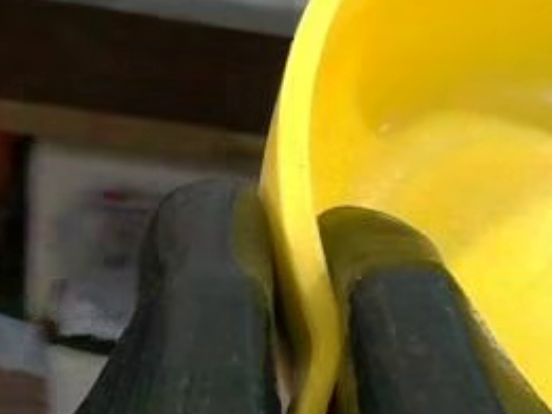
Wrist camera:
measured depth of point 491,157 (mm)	143
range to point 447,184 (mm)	139
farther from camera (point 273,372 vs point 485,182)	point 485,182
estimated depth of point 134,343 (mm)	67
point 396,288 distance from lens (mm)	72
